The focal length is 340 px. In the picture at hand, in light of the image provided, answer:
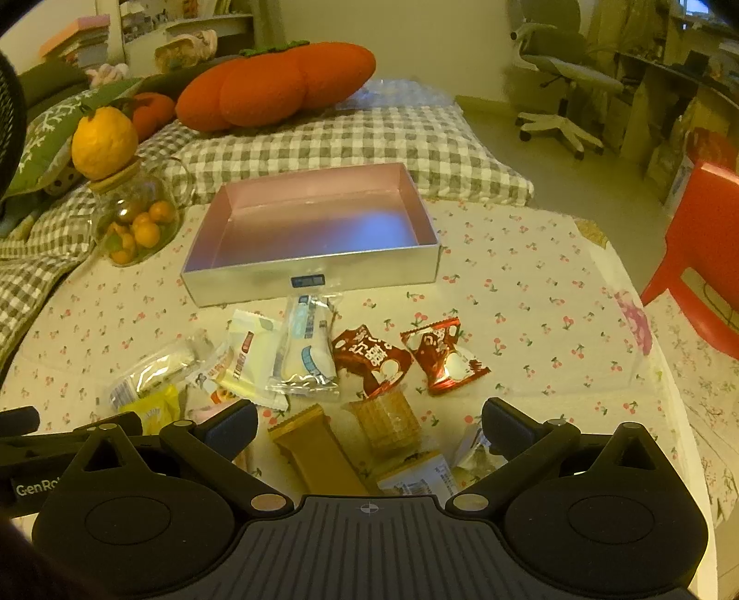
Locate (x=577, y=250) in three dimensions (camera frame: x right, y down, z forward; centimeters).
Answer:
(26.6, -8.8, 38.0)

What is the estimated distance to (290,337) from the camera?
26.8 centimetres

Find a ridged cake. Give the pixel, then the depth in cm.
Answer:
(386, 420), 22.2 cm

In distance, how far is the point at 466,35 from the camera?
150.7 cm

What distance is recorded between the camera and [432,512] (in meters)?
0.054

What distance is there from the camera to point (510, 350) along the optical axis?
0.923 ft

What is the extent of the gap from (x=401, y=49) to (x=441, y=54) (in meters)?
0.254

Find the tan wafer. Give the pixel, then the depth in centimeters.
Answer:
(314, 448), 21.9 centimeters

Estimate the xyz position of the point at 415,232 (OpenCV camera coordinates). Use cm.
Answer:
(5.2, -9.9, 38.7)

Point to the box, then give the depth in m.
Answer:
(314, 231), 0.402 m

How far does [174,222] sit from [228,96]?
0.204 metres

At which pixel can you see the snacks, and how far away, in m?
[324, 369], 0.241 m

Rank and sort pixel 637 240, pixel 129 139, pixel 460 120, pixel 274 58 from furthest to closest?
pixel 637 240 → pixel 460 120 → pixel 274 58 → pixel 129 139

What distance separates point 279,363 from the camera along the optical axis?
0.838 feet

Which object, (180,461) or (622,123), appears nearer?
(180,461)

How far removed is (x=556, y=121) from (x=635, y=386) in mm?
1843

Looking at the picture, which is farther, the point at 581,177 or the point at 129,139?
the point at 581,177

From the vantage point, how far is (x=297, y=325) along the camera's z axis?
10.78 inches

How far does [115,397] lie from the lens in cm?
23.6

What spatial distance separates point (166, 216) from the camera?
40.3 cm

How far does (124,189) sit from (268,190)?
0.203 metres
